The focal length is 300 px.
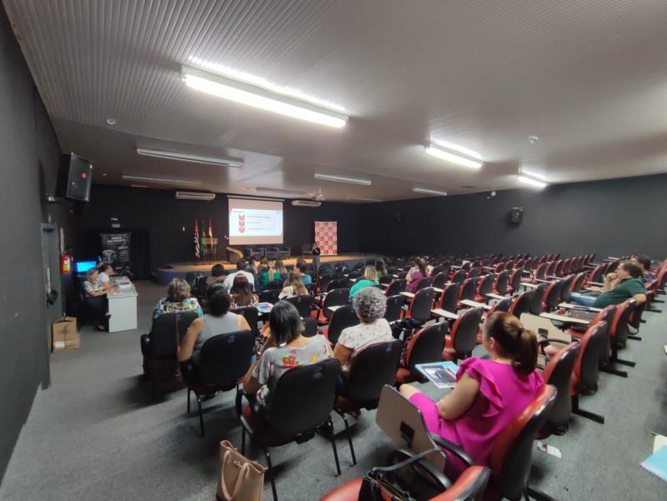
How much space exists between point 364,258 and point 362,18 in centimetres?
1428

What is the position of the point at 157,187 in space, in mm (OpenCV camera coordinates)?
(-6884, -2453, 11820)

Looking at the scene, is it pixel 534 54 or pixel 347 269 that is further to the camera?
pixel 347 269

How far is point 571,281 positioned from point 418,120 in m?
3.86

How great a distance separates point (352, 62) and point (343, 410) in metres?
3.07

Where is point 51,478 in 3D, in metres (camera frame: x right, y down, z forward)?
(-1.86, 1.51, 1.99)

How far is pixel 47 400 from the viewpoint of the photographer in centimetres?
296

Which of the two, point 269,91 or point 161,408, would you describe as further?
point 269,91

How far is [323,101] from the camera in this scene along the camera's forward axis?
3803 millimetres

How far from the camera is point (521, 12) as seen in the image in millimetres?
2234

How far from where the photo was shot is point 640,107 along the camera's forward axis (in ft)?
12.9

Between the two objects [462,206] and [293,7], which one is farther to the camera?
[462,206]

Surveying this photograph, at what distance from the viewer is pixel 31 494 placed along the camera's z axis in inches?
73.7

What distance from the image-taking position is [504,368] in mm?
1444

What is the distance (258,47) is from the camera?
106 inches

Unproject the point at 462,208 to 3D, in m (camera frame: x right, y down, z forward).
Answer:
(5.95, -1.92, 13.91)

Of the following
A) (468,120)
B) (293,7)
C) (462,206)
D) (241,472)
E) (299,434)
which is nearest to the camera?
(241,472)

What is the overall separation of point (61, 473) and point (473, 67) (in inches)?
186

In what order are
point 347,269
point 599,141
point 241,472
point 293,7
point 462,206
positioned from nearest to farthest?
point 241,472 → point 293,7 → point 599,141 → point 347,269 → point 462,206

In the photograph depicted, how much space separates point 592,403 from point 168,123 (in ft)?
20.4

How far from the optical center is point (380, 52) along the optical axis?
9.02 feet

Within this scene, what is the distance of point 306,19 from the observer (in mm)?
2326

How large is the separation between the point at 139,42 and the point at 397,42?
7.32 ft
